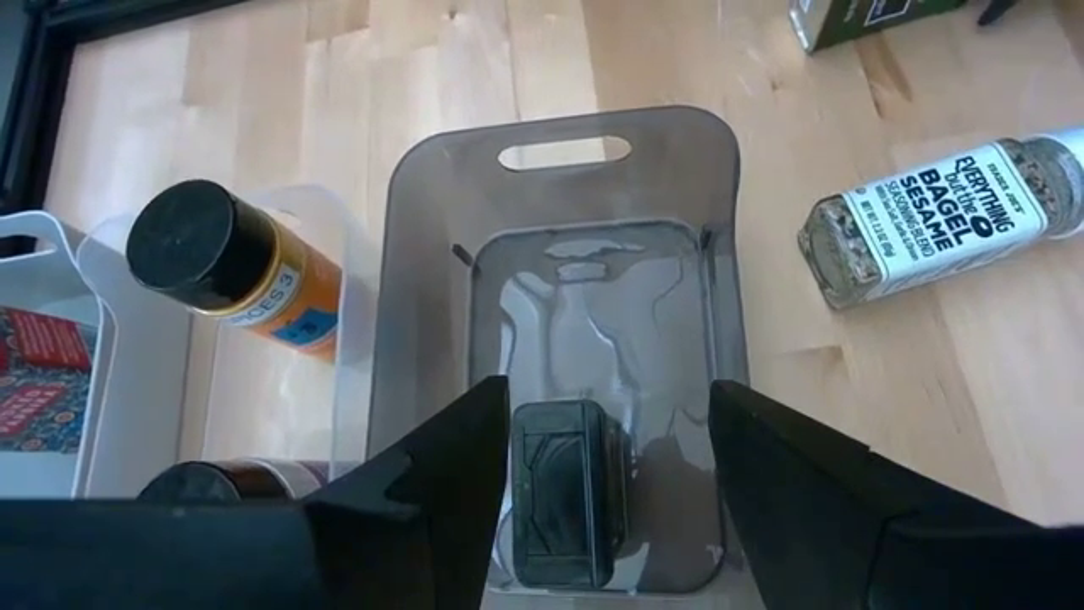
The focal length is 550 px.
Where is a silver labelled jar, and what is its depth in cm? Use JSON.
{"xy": [945, 217], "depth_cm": 21.7}
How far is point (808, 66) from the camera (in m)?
0.295
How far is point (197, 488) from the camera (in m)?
0.166
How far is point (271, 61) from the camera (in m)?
0.372
